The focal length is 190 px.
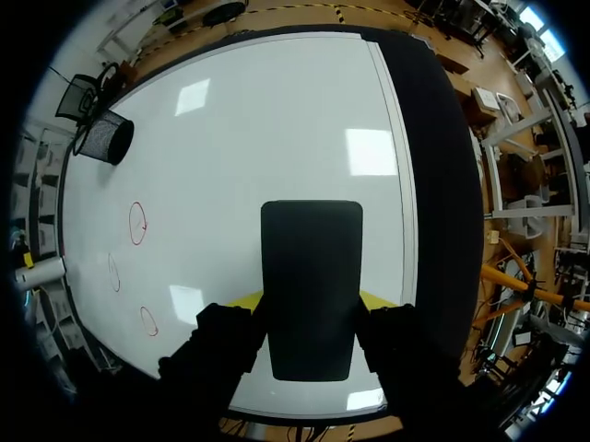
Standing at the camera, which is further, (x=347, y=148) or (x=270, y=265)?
(x=347, y=148)

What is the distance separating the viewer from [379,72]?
18.5cm

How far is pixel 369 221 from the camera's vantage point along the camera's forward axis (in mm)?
184

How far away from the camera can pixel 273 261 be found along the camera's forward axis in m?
0.094

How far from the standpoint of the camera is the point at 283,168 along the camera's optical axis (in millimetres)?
187

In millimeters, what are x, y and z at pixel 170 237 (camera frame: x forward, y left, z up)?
(191, 164, -19)

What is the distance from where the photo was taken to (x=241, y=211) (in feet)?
0.618

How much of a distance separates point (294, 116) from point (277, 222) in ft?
0.485

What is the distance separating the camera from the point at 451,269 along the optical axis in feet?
0.597

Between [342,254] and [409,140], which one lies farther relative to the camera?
[409,140]

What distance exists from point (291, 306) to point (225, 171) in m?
0.157

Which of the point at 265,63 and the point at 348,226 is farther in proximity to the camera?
the point at 265,63

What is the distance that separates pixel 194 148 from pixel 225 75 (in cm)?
11.6

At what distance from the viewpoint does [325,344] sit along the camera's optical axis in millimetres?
94

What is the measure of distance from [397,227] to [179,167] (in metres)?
0.257

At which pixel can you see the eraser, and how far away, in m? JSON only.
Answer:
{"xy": [311, 276], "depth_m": 0.093}

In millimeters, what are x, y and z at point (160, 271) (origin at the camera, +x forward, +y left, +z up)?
(192, 187, -64)

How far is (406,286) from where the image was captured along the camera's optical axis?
0.596ft
